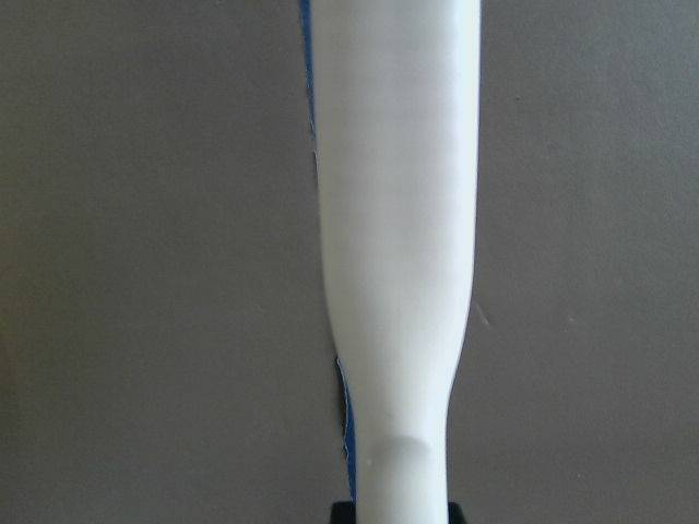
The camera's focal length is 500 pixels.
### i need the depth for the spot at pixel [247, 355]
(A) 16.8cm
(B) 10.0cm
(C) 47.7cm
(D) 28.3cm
(D)

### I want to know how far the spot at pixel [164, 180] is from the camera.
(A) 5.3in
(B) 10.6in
(B)

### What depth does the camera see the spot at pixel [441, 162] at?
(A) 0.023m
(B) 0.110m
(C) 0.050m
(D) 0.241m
(B)

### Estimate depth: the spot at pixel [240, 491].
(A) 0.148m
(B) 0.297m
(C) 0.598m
(B)

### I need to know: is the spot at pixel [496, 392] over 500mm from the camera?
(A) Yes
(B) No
(B)

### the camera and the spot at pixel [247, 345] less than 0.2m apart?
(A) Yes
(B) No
(B)

